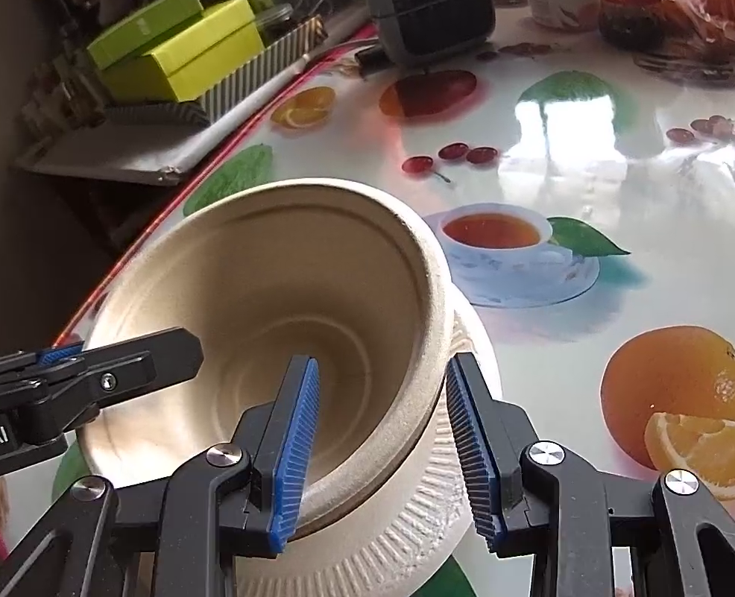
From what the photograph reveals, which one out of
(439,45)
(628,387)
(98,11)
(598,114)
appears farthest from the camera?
(98,11)

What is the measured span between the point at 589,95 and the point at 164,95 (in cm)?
46.2

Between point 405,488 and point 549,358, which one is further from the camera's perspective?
point 549,358

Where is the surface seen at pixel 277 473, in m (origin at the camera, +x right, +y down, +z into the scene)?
(-0.016, 0.032, 0.078)

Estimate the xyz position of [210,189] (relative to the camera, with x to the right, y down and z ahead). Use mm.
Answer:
(-128, -86, 349)

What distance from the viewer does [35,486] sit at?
21.5cm

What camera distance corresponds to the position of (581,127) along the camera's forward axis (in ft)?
0.844

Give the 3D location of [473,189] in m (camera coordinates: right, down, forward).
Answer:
(0.061, -0.062, 0.253)

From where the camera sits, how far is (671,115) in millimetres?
238

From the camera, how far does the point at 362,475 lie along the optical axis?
98 mm

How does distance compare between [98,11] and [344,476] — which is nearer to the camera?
[344,476]

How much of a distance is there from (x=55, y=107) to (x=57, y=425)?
0.956m

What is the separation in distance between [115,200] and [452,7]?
2.742 ft

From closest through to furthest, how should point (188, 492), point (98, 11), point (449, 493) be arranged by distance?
point (188, 492)
point (449, 493)
point (98, 11)

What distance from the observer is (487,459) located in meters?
0.080

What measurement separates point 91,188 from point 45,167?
0.193 metres

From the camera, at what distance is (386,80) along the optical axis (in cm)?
38.1

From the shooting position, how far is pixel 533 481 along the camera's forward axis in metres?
0.075

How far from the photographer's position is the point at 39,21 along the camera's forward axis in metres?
0.705

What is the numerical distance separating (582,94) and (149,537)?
344mm

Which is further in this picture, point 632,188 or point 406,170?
point 406,170

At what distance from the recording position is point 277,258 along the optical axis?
17.9 cm

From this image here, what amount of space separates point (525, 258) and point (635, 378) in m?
0.081
